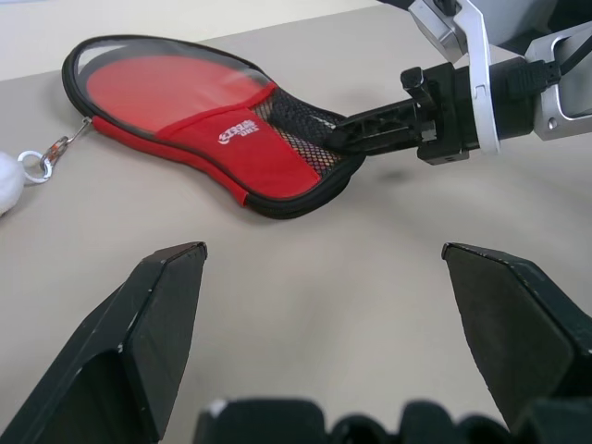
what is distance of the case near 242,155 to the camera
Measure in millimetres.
258 mm
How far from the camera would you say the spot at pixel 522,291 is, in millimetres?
70 mm
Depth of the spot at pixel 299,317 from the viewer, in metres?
0.20 m
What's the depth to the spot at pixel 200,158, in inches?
10 in
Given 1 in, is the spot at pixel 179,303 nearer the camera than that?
no
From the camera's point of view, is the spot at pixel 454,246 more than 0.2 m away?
no
